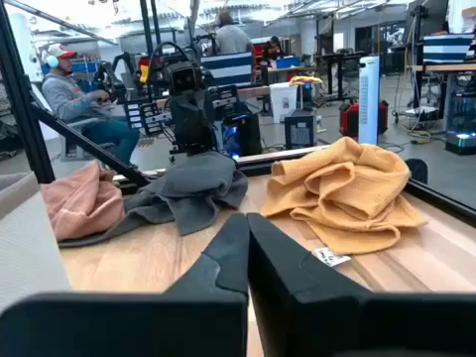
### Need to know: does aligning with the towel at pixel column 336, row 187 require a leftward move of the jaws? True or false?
False

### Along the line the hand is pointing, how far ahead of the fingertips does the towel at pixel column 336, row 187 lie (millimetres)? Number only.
349

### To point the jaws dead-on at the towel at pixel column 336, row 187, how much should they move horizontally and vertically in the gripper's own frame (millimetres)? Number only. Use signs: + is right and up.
[172, -126]

